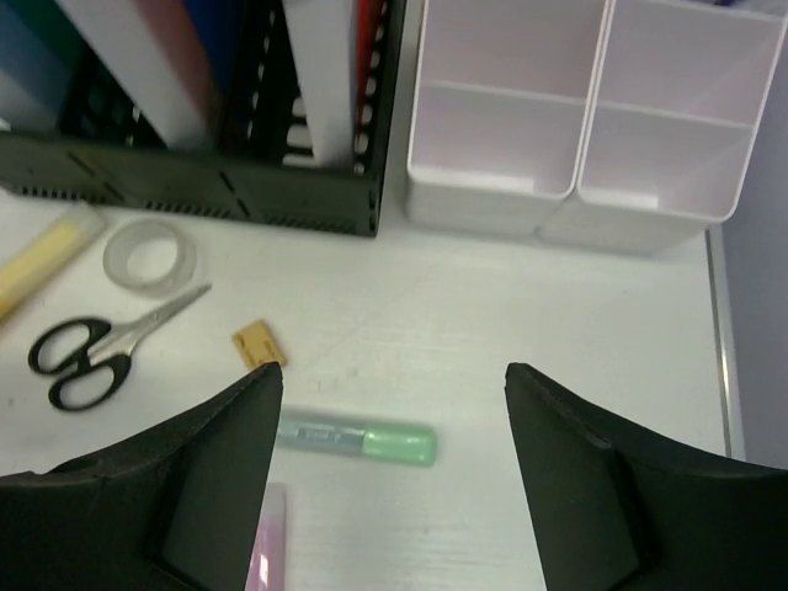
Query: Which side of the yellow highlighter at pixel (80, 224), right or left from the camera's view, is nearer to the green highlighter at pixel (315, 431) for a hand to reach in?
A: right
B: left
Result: A
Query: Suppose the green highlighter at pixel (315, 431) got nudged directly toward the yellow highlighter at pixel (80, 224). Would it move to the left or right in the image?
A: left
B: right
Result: A
